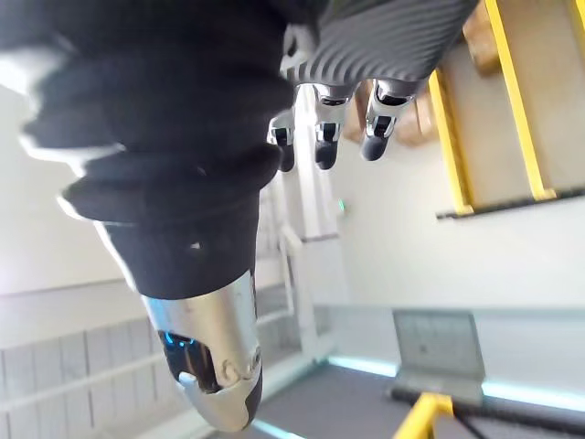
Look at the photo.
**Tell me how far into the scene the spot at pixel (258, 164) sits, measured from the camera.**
5.9 cm.

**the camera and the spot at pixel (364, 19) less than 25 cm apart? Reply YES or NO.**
YES.

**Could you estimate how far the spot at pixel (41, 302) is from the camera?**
190.0 cm.

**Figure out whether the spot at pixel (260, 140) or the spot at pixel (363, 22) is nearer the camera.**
The spot at pixel (260, 140).

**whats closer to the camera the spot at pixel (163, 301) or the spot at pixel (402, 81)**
The spot at pixel (163, 301).

